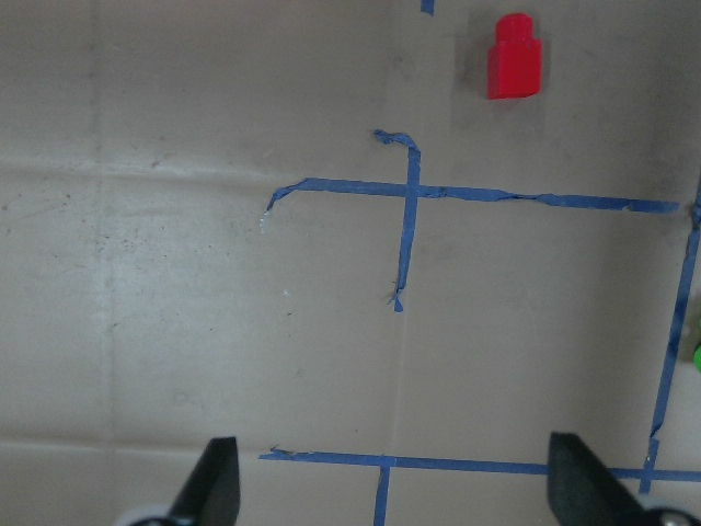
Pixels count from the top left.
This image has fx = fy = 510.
**pointing at the red brick: required horizontal and vertical move
Reply in plain English.**
4 inches to the right and 7 inches up, roughly.

**How much further along its pointing direction must the tool tip go to reach the level of the red brick? Reply in plain English.**
9 inches ahead.

